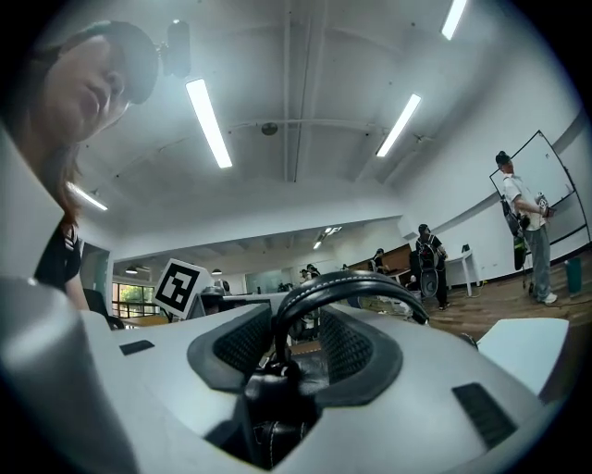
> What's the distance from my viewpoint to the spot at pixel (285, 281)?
5.93 m
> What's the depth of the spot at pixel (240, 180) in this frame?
3.27 m
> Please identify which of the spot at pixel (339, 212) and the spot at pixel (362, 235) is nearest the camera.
the spot at pixel (339, 212)
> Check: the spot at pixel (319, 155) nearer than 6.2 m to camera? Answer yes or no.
yes
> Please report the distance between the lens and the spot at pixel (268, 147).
2.52 m
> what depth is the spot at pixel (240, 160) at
2.70 m
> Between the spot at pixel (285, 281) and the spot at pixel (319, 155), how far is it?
5.03 m
